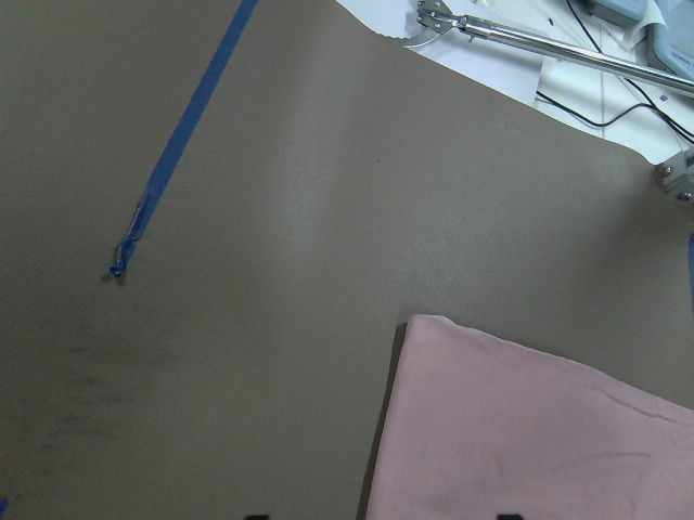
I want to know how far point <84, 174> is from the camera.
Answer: Relative to the camera, point <84, 174> sits at a depth of 27.4 centimeters.
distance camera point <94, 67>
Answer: Along the camera's viewing axis, point <94, 67> is 30.1 centimeters out.
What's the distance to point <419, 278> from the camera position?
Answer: The camera sees point <419, 278> at a depth of 31.9 centimeters.
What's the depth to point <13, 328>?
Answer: The distance between the lens and point <13, 328> is 23.4 centimeters.
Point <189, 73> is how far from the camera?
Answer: Point <189, 73> sits 32.2 centimeters from the camera.
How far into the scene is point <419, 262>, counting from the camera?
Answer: From the viewpoint of this photo, point <419, 262> is 32.4 centimeters away.
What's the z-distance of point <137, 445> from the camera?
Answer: The estimated depth of point <137, 445> from the camera is 23.2 centimeters.
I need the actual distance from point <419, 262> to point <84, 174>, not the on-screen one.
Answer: The real-world distance between point <419, 262> and point <84, 174> is approximately 20.1 centimeters.
